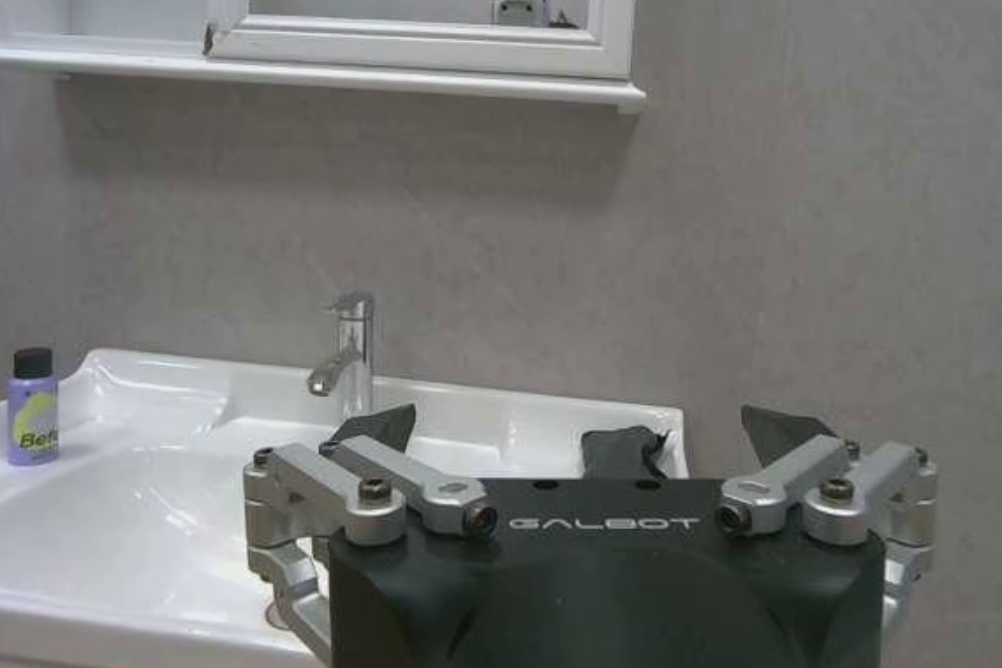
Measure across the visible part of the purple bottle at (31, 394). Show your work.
Real span ≈ 12.4 cm
Edge pixels: (30, 348), (33, 464)
Span in the image = √((33 − 30)² + (464 − 348)²) = 116 px
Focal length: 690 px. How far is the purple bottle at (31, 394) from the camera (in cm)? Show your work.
Distance = focal length × real span / span in the image = 690 × 12.4 / 116 = 73.8 cm
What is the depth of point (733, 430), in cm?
87.0
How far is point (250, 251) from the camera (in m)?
0.912
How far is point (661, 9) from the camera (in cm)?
81.9
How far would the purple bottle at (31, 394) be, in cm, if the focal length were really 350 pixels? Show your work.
Distance = focal length × real span / span in the image = 350 × 12.4 / 116 = 37.4 cm
